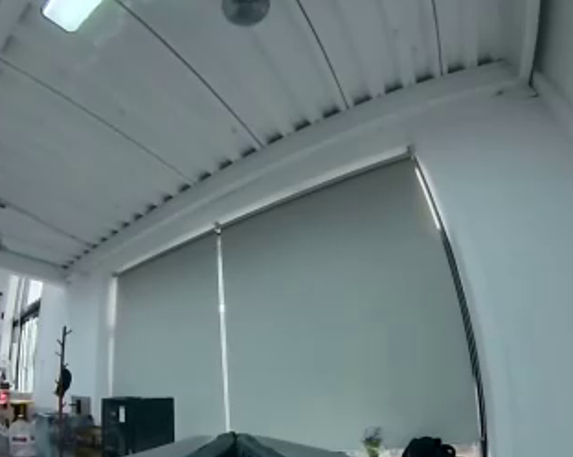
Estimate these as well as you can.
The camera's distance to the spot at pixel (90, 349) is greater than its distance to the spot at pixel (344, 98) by 1.7 feet.
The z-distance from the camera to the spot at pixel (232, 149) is 7.3 feet.
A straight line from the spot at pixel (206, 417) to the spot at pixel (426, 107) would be 9.3 feet long.
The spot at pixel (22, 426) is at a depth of 5.8 feet.
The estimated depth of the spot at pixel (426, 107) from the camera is 6.1 feet.
